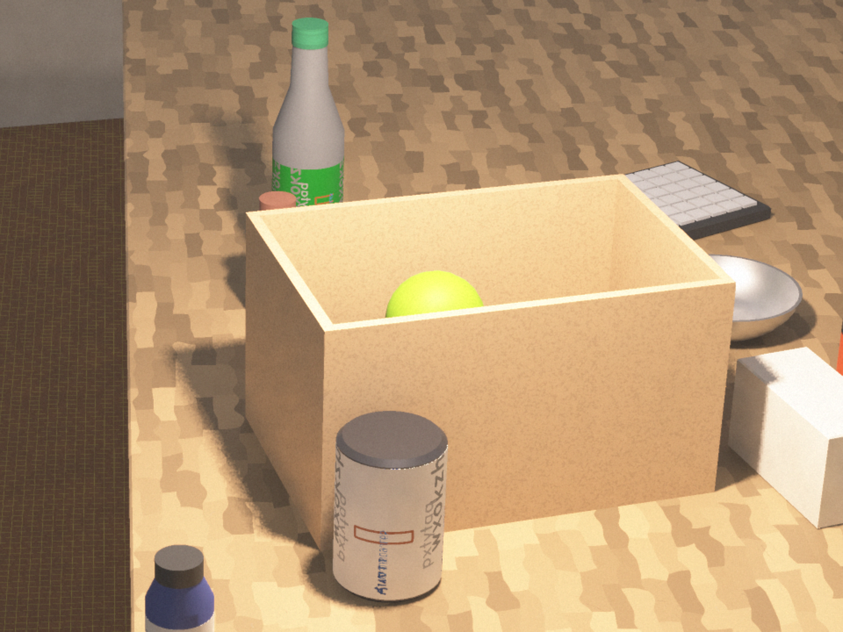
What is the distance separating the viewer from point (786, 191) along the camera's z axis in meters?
2.220

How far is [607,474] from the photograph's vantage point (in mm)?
1670

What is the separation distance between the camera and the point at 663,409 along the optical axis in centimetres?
166.1

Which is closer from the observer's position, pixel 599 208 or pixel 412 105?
pixel 599 208

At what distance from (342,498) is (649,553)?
9.17 inches

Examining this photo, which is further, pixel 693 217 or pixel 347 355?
pixel 693 217

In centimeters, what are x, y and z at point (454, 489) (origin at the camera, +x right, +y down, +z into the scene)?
(2.3, 12.1, 163.2)

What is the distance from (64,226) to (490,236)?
247.7 cm

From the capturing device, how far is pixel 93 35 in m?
4.541

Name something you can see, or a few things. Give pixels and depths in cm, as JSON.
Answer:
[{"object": "block", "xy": [792, 429], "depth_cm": 167.8}, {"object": "can", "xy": [389, 506], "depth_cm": 152.4}]

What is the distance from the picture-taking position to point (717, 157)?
2.291 m

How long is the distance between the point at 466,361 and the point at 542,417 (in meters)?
0.078

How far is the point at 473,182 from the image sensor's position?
87.14 inches

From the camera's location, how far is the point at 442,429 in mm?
1607

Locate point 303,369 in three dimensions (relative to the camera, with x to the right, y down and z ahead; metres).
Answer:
(-0.081, 0.036, 1.605)

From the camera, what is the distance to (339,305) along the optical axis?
1.761m

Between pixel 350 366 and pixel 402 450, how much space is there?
7.4cm
